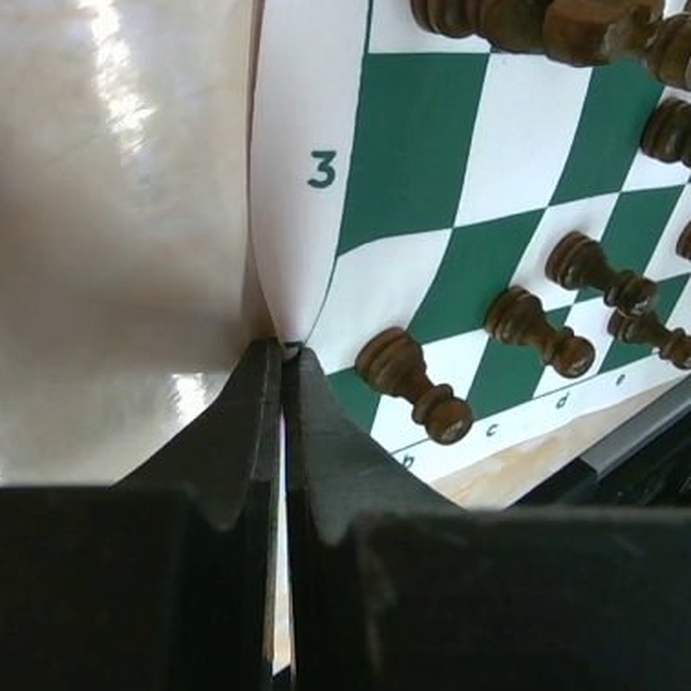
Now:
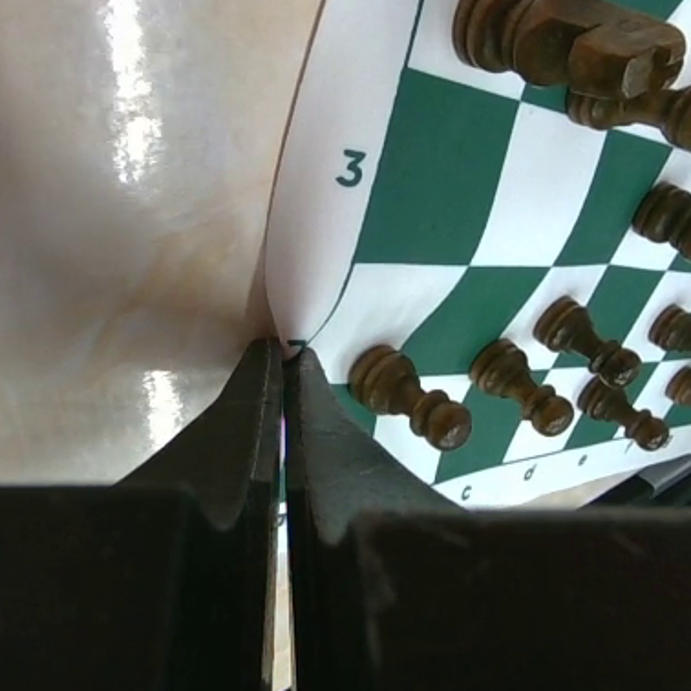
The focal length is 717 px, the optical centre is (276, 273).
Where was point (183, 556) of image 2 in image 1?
on the gripper
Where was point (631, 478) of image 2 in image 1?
[569, 473]
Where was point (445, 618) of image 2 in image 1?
on the gripper
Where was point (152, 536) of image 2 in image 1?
on the gripper
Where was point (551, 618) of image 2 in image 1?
on the gripper
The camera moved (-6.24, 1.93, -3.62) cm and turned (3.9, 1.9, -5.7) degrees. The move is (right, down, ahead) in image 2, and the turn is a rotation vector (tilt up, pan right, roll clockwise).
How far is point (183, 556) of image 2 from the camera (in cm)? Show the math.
Match in image 1: it moves with the camera, so can't triangulate
Depth by eye ≈ 3.7 cm
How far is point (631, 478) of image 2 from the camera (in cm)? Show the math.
Match in image 1: (569, 473)
Lens distortion: small
Corrected for the turn = (569, 473) rotated by (-3.9, -1.9, 5.7) degrees = (524, 551)
Shift in x = 524 − 631 = -107 px
Pixels from centre = 524 − 276 = 248 px
Depth = (focal length × move right − pixels from centre × move ahead) / shift = (717 × (-6.24) − 248 × (-3.62)) / (-107) = (-4474.08 − (-897.76)) / (-107) = -3576.32 / (-107) = 33.4 cm
